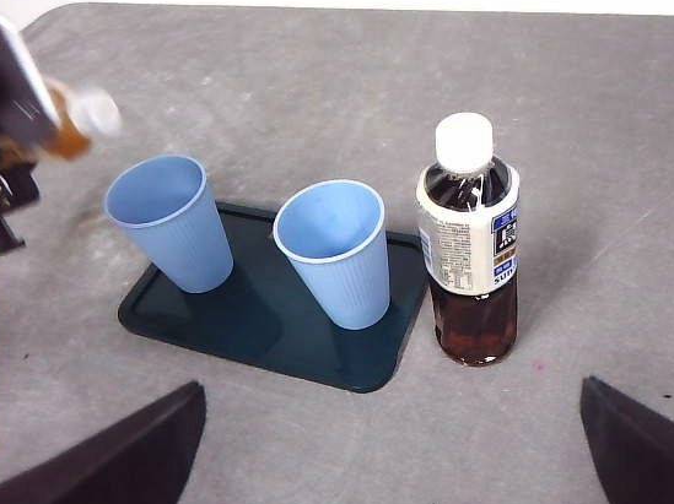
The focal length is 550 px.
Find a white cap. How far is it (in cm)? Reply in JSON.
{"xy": [463, 134], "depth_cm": 29.1}
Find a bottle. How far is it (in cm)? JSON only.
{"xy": [469, 191], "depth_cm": 30.5}
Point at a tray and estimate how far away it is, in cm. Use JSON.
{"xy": [262, 320], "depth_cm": 48.1}
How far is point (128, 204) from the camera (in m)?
0.463
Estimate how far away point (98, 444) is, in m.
0.092
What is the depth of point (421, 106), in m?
0.644
